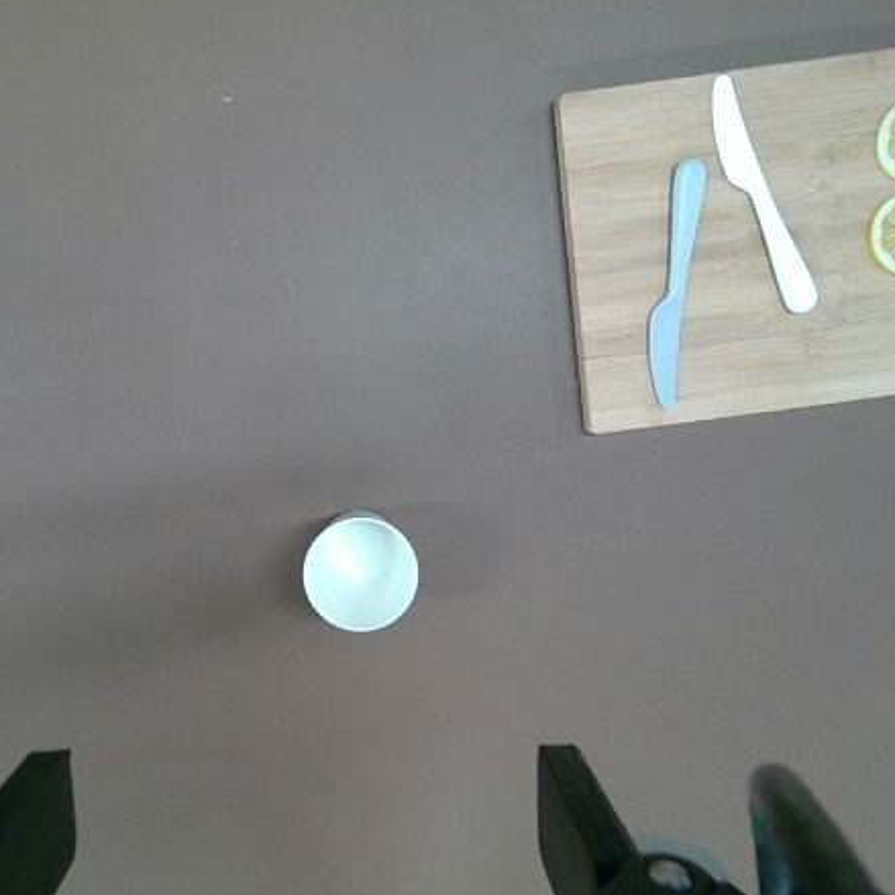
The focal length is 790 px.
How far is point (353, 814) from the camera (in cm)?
62.4
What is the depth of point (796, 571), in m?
0.598
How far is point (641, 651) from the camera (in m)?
0.606
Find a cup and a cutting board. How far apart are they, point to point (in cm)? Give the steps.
Cup: at (359, 565), depth ~ 53.1 cm
Cutting board: at (885, 335), depth ~ 56.6 cm
Offset across the image ~ 41.4 cm
Depth offset = 56.6 - 53.1 = 3.5 cm
Total distance = sqrt(offset across the image**2 + depth offset**2) = sqrt(41.4**2 + 3.5**2) = 41.5 cm
